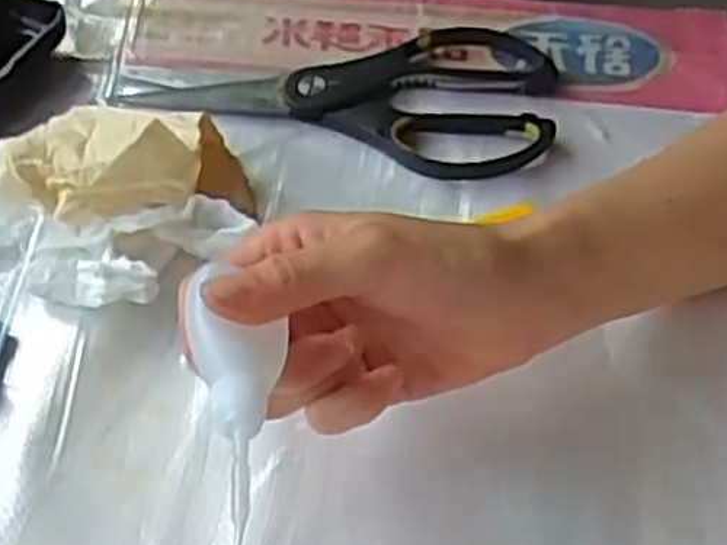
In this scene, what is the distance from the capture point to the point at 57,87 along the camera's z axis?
54.3 centimetres

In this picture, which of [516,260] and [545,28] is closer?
[516,260]

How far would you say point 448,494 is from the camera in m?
0.392

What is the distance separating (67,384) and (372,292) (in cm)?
16.2

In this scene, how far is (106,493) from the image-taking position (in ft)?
1.287

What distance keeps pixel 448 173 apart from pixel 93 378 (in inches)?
7.52

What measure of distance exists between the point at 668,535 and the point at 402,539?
0.100 metres

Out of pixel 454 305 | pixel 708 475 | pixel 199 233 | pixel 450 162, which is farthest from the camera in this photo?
pixel 450 162

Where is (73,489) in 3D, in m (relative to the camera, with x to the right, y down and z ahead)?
(-0.115, 0.086, 0.393)

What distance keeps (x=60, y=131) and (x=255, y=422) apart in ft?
0.835

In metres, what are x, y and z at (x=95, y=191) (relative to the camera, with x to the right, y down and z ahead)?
(-0.117, -0.035, 0.439)

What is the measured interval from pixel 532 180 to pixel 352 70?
112mm

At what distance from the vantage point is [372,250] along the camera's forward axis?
33.2 centimetres

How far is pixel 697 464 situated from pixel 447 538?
0.345ft

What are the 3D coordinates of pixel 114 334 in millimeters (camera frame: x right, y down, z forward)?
(-110, 28, 440)

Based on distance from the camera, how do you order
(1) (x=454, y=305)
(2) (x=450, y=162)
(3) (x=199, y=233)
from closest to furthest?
(1) (x=454, y=305), (3) (x=199, y=233), (2) (x=450, y=162)

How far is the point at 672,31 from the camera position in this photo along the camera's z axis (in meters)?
0.558

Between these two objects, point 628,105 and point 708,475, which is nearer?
point 708,475

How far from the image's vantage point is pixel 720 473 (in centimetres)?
40.1

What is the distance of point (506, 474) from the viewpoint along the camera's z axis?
396 mm

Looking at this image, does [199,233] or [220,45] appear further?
[220,45]

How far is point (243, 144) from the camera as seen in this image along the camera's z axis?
0.513 metres

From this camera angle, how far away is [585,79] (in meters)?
0.538
